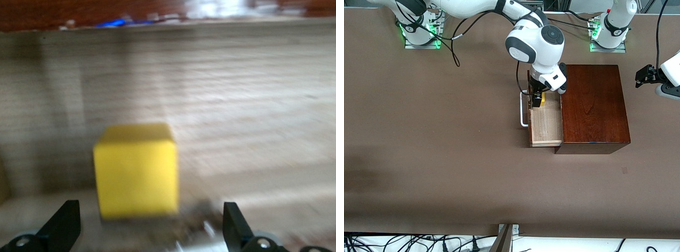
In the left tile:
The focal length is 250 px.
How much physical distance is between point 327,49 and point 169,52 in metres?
0.13

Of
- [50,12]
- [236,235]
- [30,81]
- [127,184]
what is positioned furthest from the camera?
[30,81]

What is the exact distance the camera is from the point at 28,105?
0.18 m

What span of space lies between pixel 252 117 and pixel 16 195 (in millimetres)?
197

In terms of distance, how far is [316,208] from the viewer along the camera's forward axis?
0.16m

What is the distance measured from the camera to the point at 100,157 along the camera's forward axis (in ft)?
0.48

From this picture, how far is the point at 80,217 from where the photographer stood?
154 millimetres

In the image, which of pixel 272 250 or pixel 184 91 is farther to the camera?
pixel 184 91

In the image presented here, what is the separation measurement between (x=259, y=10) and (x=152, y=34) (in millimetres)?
96

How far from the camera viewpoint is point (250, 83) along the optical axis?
0.623 feet

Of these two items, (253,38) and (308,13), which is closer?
(308,13)

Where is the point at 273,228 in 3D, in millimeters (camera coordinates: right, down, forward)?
(65, 63, 151)

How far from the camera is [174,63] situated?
181 mm

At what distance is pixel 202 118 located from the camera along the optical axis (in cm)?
19.3

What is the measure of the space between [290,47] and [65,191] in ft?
0.69

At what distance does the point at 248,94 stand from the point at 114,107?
0.344 ft

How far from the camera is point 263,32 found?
18.1cm

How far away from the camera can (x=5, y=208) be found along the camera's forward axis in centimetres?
18.1

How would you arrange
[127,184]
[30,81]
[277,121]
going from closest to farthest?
1. [127,184]
2. [30,81]
3. [277,121]

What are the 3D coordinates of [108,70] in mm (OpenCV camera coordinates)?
(-43, -41, 177)

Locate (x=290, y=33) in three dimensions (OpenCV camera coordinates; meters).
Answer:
(0.094, -0.071, 0.183)
